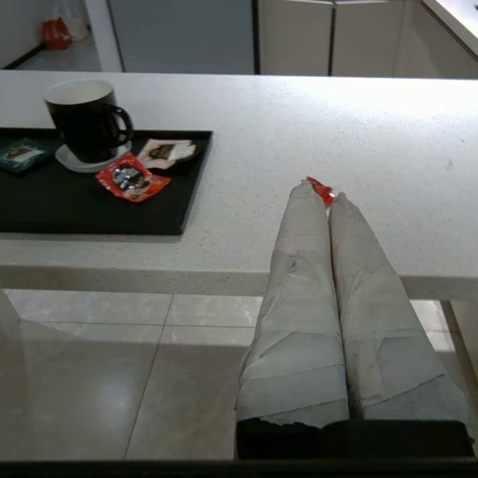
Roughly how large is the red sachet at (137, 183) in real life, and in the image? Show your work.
Actual size ≈ 7.5 cm
Edges: (109, 165), (154, 195)
Apparent size = sqrt((154 - 109)^2 + (195 - 165)^2) = 54 px
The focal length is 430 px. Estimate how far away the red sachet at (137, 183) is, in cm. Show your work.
Depth = focal length * actual size / apparent size = 430 * 7.5 / 54 = 59.7 cm
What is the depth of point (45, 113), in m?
0.751
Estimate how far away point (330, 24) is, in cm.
195.6
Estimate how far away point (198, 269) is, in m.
0.455
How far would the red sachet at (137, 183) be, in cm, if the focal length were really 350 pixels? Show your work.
Depth = focal length * actual size / apparent size = 350 * 7.5 / 54 = 48.6 cm
